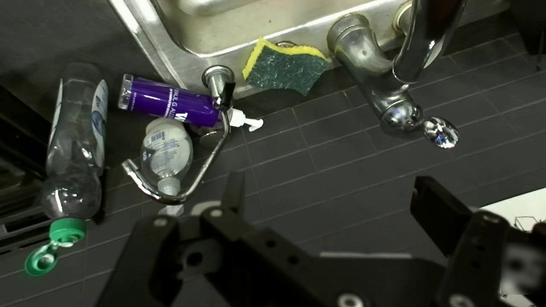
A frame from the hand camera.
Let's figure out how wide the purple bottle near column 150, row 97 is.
I'd say 4.3 cm.
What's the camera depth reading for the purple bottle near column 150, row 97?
About 41.7 cm.
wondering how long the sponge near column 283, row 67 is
I'd guess 11.2 cm.
